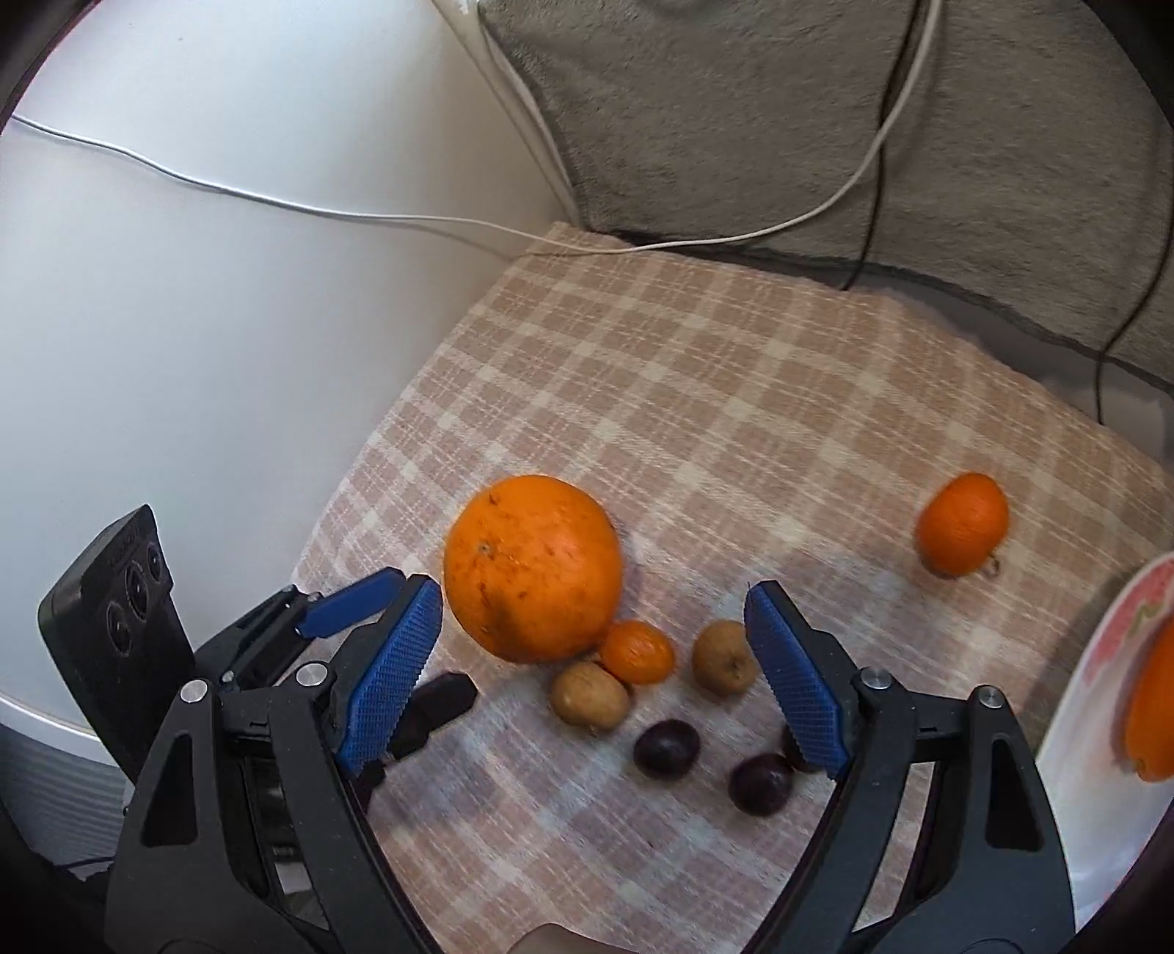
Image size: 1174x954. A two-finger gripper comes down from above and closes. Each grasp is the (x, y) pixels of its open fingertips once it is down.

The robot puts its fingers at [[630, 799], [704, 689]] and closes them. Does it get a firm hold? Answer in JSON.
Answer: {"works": true}

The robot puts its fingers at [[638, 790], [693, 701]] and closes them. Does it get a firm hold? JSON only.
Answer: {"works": true}

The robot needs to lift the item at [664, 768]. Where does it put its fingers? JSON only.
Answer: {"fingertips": [[619, 803], [720, 685]]}

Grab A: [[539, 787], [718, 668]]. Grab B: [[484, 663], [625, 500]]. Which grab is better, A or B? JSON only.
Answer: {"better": "B", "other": "slips"}

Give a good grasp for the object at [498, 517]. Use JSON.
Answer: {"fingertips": [[489, 679], [642, 511]]}

